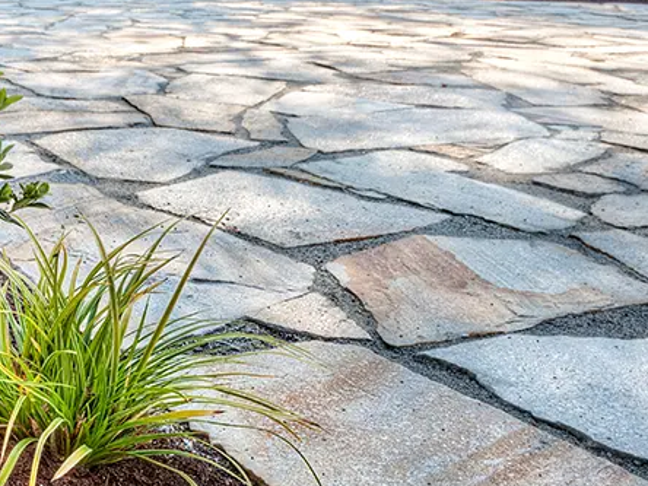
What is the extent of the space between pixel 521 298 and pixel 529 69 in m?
3.13

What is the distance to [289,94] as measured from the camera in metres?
4.15

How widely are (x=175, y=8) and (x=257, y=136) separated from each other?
4.96m

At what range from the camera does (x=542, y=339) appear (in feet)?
6.48

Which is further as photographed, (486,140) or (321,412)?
(486,140)

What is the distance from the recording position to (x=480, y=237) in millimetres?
2506

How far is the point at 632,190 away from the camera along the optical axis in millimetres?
2980

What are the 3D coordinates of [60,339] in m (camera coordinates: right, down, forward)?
(-0.36, 0.13, 1.37)

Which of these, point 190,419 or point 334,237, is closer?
point 190,419

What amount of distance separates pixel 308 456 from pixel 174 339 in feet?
0.87

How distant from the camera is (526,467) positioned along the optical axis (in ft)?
5.03

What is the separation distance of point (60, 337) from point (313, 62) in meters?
3.84

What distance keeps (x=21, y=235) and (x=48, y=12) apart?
5448 millimetres

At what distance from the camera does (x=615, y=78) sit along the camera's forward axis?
489cm

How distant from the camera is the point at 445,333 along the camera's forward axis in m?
1.97

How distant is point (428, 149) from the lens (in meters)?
3.32

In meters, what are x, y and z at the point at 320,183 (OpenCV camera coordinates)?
(-0.01, -0.16, 2.86)

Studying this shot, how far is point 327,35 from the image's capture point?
20.7 feet

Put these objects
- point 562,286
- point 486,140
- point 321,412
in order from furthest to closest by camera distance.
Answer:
1. point 486,140
2. point 562,286
3. point 321,412

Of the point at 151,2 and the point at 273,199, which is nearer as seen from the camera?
the point at 273,199

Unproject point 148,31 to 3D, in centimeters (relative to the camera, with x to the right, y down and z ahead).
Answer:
(-107, -129, 620)

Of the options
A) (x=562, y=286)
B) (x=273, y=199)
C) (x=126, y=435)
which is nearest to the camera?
(x=126, y=435)

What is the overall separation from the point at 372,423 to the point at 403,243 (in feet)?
2.82
